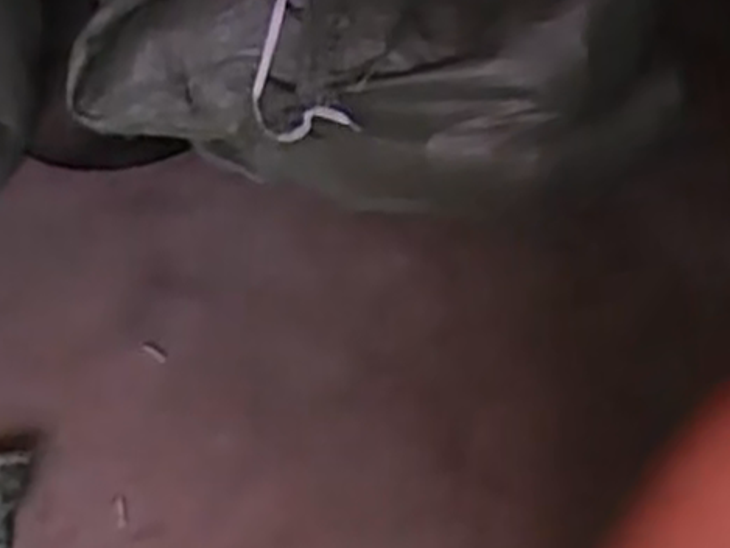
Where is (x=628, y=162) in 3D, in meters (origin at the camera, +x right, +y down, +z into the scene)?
(0.351, -0.148, 1.508)

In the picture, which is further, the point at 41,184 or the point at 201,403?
the point at 41,184

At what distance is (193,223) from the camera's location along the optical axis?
1.823 m

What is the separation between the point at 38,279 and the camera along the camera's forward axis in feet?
5.724

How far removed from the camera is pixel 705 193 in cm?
152.2

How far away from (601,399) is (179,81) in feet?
2.471

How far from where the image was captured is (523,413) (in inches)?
53.50

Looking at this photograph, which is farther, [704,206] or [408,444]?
[704,206]

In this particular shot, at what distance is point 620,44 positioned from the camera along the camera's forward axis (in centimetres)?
142.8

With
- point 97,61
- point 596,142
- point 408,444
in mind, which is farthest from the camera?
point 97,61

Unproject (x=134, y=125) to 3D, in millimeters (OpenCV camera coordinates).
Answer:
(-337, -219, 1705)

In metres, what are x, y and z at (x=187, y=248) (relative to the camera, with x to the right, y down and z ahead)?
(-0.269, -0.040, 1.770)

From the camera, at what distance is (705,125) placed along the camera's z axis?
1483 mm

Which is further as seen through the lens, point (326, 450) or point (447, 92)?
point (447, 92)

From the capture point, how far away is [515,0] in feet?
5.213

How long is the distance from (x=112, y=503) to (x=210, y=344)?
0.281 meters

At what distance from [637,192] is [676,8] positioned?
0.263m

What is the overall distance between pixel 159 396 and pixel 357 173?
41.0 cm

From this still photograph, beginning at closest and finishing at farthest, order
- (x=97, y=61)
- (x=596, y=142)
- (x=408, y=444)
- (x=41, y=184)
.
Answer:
(x=408, y=444) → (x=596, y=142) → (x=97, y=61) → (x=41, y=184)

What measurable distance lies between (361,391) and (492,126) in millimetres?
386

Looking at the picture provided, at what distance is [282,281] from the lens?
1.652 metres

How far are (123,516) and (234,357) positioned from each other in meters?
0.277

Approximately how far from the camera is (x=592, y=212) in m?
1.516
